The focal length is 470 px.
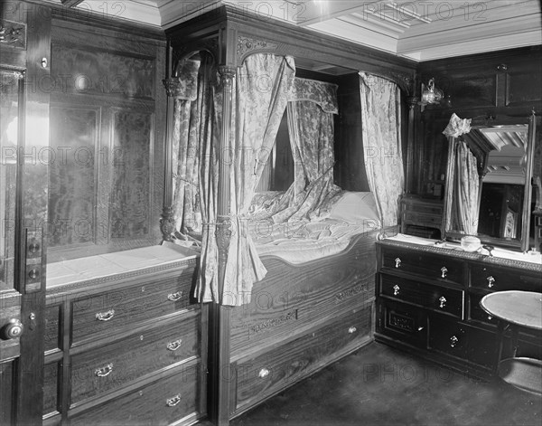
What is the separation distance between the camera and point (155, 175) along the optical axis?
11.0 feet

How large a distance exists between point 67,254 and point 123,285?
2.00 feet

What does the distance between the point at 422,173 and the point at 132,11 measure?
2.89 meters

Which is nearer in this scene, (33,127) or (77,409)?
(33,127)

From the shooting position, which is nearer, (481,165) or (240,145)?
(240,145)

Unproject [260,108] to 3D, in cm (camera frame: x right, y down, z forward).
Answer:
(-7, -69, 310)

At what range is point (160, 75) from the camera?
10.9 ft

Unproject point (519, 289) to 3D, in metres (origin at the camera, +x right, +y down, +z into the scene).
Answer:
(1.81, 0.56, 3.40)

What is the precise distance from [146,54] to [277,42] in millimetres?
910

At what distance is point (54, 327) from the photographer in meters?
2.37

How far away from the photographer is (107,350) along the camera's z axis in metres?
2.58

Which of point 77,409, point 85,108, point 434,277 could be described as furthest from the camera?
point 434,277

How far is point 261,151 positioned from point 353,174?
1806 mm

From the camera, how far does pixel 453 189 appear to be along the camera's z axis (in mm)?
4062

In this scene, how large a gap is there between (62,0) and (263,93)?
50.7 inches

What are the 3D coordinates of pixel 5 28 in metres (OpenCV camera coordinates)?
(-1.02, -0.71, 1.80)

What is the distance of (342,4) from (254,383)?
256 centimetres

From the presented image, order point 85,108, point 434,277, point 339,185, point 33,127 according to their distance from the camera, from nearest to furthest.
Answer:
point 33,127
point 85,108
point 434,277
point 339,185

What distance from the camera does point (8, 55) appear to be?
1826 mm

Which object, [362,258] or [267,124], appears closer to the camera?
[267,124]

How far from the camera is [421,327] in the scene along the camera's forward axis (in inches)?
157

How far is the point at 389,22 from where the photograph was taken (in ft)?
12.1

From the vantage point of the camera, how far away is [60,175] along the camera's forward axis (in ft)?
9.55
